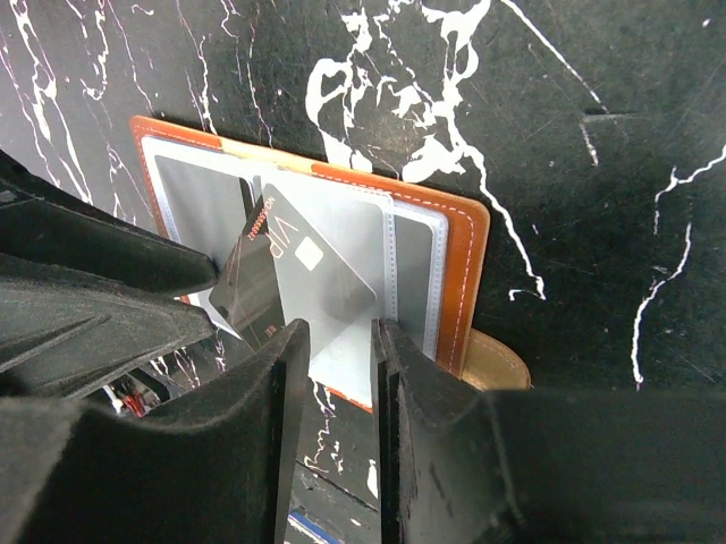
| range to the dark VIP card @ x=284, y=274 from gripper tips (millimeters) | 35 |
